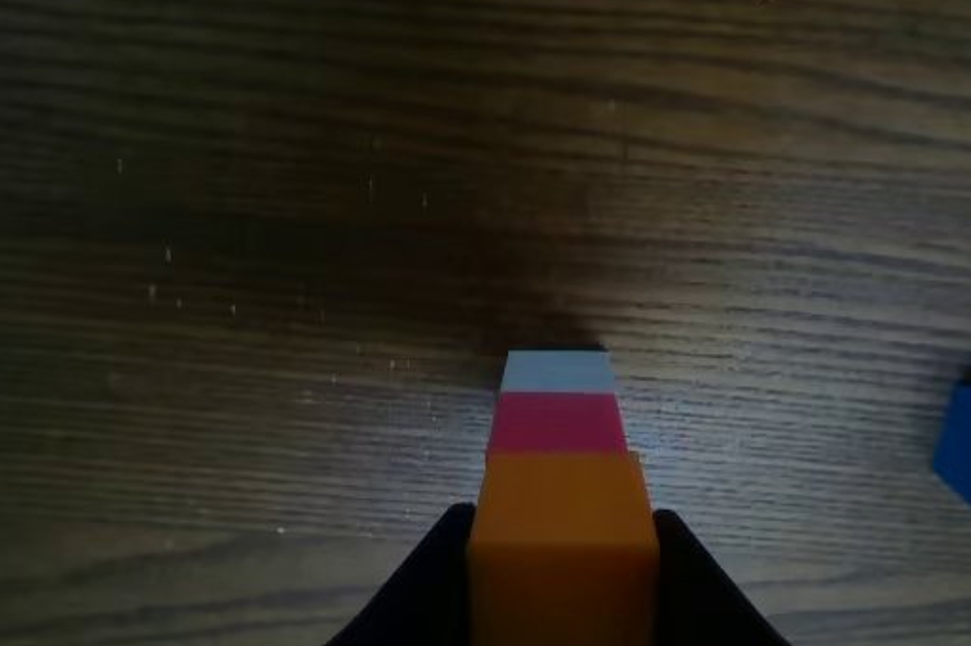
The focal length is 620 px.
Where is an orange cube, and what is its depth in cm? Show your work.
Position in the image: (562, 544)
Edges: (469, 556), (657, 556)
Apparent size = 657 − 469 = 188 px
True size ≈ 2.5 cm
Distance = focal length × true size ÷ apparent size = 620 × 2.5 ÷ 188 = 8.2 cm
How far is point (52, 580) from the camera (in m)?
0.176
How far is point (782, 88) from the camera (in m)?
0.140
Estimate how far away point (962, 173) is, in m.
0.145
